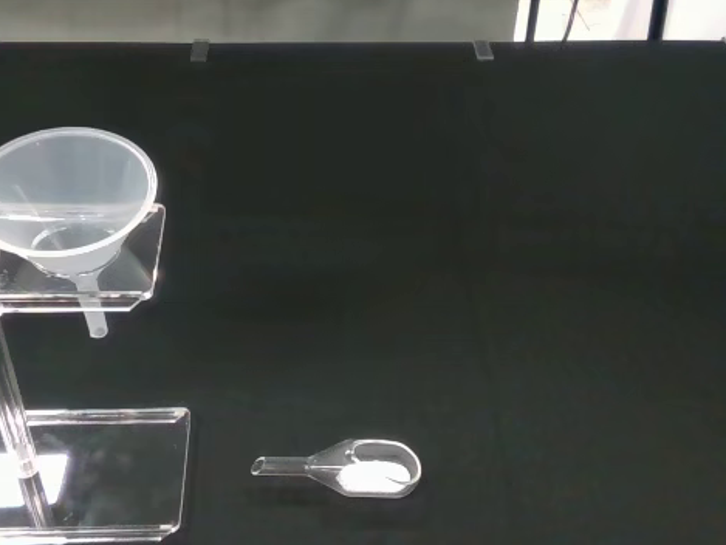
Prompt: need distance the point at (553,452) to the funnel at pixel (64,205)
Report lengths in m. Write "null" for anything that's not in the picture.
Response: ~0.350 metres

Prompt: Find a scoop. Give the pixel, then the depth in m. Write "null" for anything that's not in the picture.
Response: (355,473), 0.597 metres

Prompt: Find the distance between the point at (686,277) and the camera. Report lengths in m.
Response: 0.771 metres, roughly.

